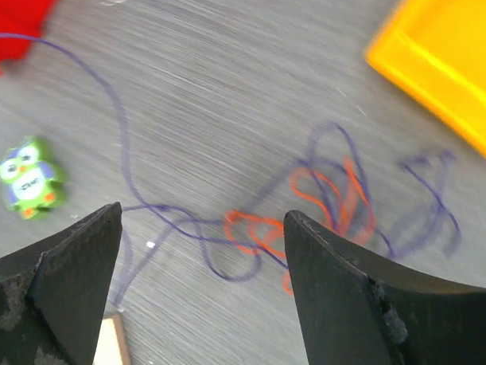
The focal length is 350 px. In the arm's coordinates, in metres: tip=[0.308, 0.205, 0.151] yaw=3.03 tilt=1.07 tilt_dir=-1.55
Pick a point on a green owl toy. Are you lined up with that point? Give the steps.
Green owl toy: pixel (31, 177)
Spot straight below the gripper: (244, 224)
Offset right in the image ≈ -0.194 m
Offset up in the image ≈ 0.042 m
Image right, in the arm's axes = (cos(yaw), sin(yaw)) = (cos(3.03), sin(3.03)) = (-0.994, 0.111)
Image up, in the arm's axes = (-sin(yaw), cos(yaw)) = (-0.111, -0.994)
Move = offset right × image right + offset up × image up = -0.194 × (-0.994, 0.111) + 0.042 × (-0.111, -0.994) = (0.188, -0.063) m
Target = tip + move = (0.308, 0.205) + (0.188, -0.063) = (0.496, 0.142) m
Distance to move = √(0.188² + (-0.063)²) = 0.198 m
Lined up (within 0.02 m)? 0.198 ≥ 0.02, so no
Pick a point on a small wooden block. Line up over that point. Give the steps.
Small wooden block: pixel (110, 348)
Spot straight below the gripper: (244, 224)
Offset right in the image ≈ -0.110 m
Offset up in the image ≈ -0.102 m
Image right, in the arm's axes = (cos(yaw), sin(yaw)) = (cos(3.03), sin(3.03)) = (-0.994, 0.111)
Image up, in the arm's axes = (-sin(yaw), cos(yaw)) = (-0.111, -0.994)
Move = offset right × image right + offset up × image up = -0.110 × (-0.994, 0.111) + (-0.102) × (-0.111, -0.994) = (0.121, 0.089) m
Target = tip + move = (0.308, 0.205) + (0.121, 0.089) = (0.429, 0.294) m
Distance to move = √(0.121² + 0.089²) = 0.150 m
Lined up to begin with (within 0.02 m)? 0.150 ≥ 0.02, so no
